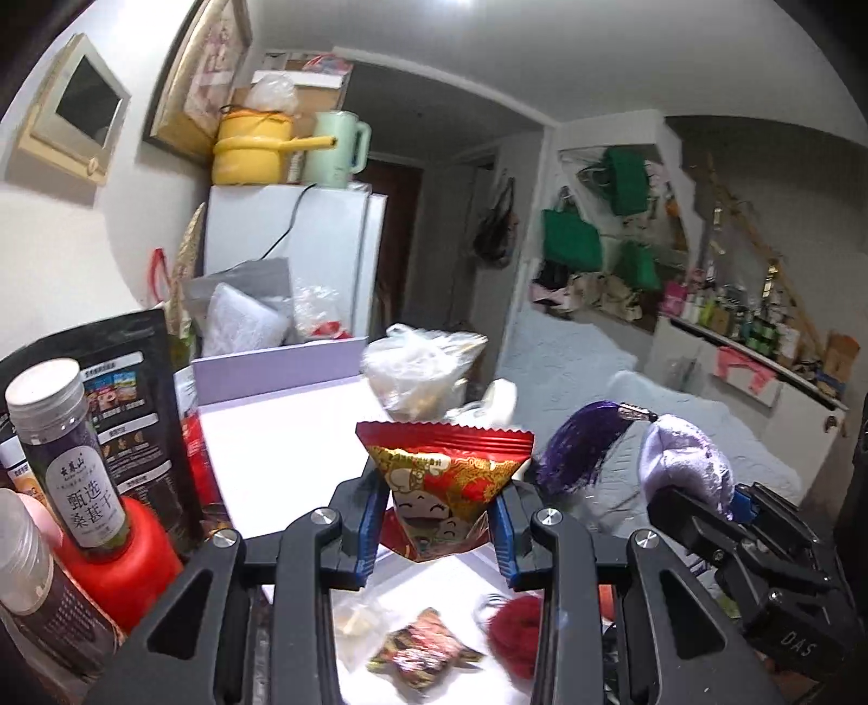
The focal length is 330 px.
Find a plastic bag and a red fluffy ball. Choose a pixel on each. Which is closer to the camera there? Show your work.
Plastic bag: pixel (418, 369), depth: about 45.7 cm
Red fluffy ball: pixel (516, 632), depth: about 22.3 cm
Depths: 22.3 < 45.7
Answer: red fluffy ball
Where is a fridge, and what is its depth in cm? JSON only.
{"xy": [304, 255], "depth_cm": 85.0}
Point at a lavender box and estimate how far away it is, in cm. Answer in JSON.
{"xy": [277, 369], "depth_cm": 35.6}
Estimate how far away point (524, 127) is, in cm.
178.1
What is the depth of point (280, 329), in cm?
45.4
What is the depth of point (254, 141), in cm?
61.8
